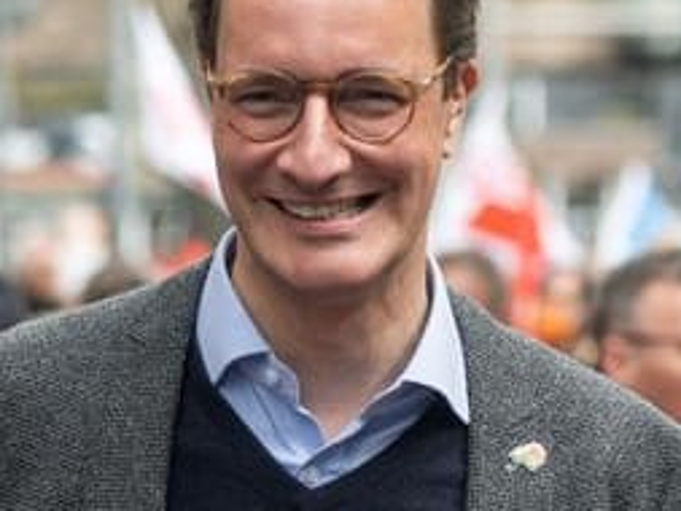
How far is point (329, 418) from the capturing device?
3553 millimetres

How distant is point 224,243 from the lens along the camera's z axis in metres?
3.71

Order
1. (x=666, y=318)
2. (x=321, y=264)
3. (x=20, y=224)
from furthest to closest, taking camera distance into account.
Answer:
(x=20, y=224) > (x=666, y=318) > (x=321, y=264)

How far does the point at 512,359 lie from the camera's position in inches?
142

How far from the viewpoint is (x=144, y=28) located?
1634 cm

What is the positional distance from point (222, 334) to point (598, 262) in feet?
63.4

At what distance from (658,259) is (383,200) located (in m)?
4.36

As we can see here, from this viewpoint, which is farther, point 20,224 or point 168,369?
point 20,224

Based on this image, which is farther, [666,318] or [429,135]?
[666,318]

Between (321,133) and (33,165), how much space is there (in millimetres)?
57378

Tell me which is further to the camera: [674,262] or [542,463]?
[674,262]

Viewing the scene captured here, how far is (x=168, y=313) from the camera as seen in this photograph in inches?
142

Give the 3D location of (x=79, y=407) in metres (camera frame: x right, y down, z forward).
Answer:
(-0.25, 0.15, 3.53)

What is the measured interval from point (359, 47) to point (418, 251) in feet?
0.78

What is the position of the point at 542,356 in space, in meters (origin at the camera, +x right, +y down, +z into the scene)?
(0.20, 0.10, 3.64)

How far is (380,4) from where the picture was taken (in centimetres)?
348

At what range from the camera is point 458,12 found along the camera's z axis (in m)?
3.60

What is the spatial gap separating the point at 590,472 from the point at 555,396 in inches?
3.8

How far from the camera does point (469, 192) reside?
844 inches

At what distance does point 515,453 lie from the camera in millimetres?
3514

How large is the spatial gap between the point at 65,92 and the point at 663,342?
6565 cm

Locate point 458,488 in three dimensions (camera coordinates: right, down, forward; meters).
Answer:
(0.12, 0.23, 3.52)

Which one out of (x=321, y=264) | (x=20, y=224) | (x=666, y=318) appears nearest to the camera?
(x=321, y=264)
